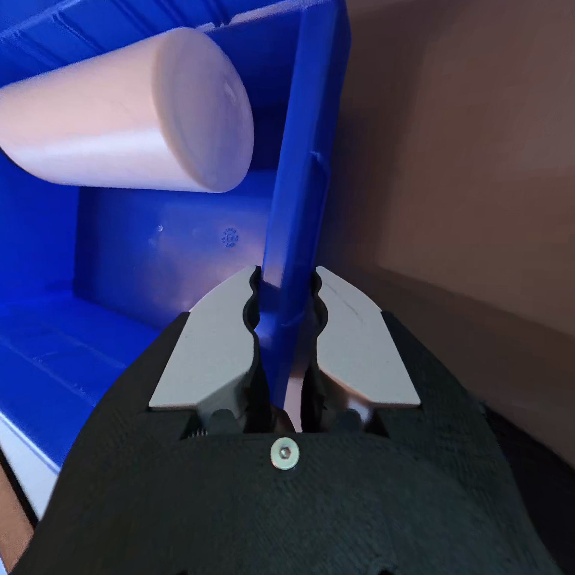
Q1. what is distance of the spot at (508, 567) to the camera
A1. Around 0.036 metres.

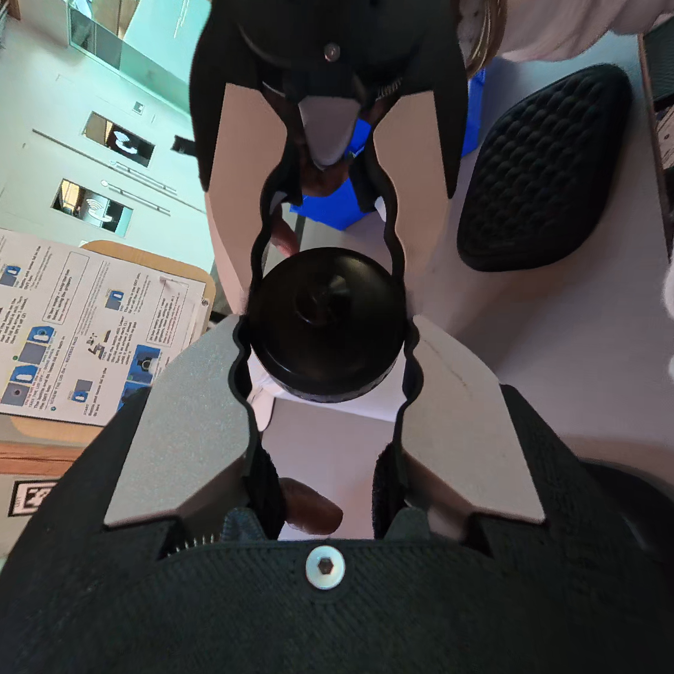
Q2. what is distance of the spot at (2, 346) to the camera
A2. Around 0.484 metres.

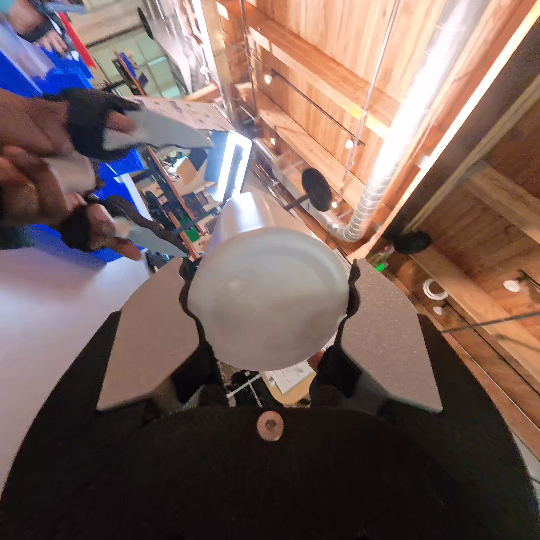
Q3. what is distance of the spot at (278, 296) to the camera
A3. Around 0.099 metres.

